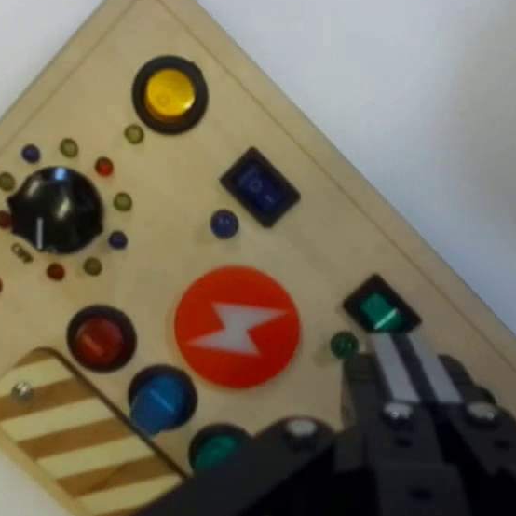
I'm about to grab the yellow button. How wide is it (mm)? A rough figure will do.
15 millimeters.

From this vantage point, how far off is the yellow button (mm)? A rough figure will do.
200 millimeters.

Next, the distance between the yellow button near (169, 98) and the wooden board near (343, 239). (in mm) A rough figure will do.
66 millimeters.

